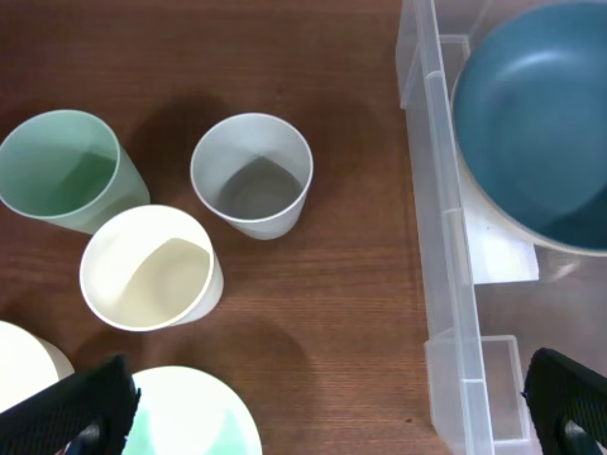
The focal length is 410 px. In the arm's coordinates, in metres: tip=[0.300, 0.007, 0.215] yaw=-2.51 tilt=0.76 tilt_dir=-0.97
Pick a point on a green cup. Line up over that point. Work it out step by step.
Green cup: at (65, 176)
Where the gripper would land: (324, 363)
Gap right in the picture ≈ -0.199 m
Gap up in the picture ≈ 0.133 m
Picture right, in the arm's axes = (cos(yaw), sin(yaw)) = (cos(-2.51), sin(-2.51)) = (-0.807, -0.590)
Picture up, in the arm's axes = (-sin(yaw), cos(yaw)) = (0.590, -0.807)
Move = gap right * picture right + gap up * picture up = -0.199 * (-0.807, -0.590) + 0.133 * (0.590, -0.807) = (0.239, 0.010) m
Target = tip + move = (0.300, 0.007) + (0.239, 0.010) = (0.539, 0.017) m
Length of the move = sqrt(0.239^2 + 0.010^2) = 0.239 m
Lined up to begin with (within 0.02 m)? 0.239 >= 0.02, so no
